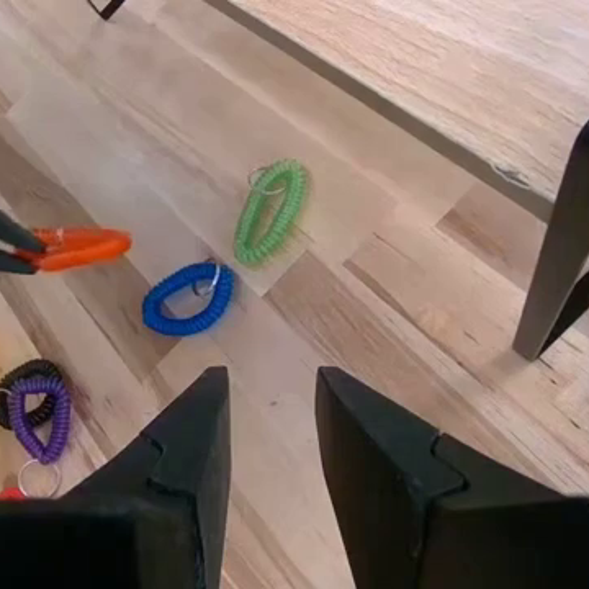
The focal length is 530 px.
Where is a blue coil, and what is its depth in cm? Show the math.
Pixel: (197, 272)
Opposite edges: (145, 323), (232, 279)
Apparent size = √((232 - 145)² + (323 - 279)²) = 97 px
Real size ≈ 6.1 cm
Depth = focal length · real size / apparent size = 530 · 6.1 / 97 = 33.3 cm
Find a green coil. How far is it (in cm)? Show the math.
Pixel: (283, 177)
Opposite edges: (248, 266), (290, 161)
Apparent size = √((290 - 248)² + (266 - 161)²) = 113 px
Real size ≈ 6.8 cm
Depth = focal length · real size / apparent size = 530 · 6.8 / 113 = 31.9 cm
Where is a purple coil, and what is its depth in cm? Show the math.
Pixel: (36, 385)
Opposite edges: (39, 377), (39, 460)
Apparent size = 460 - 377 = 83 px
Real size ≈ 5.1 cm
Depth = focal length · real size / apparent size = 530 · 5.1 / 83 = 32.6 cm
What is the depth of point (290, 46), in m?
0.168
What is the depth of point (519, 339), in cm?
22.4
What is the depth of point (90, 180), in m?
0.388
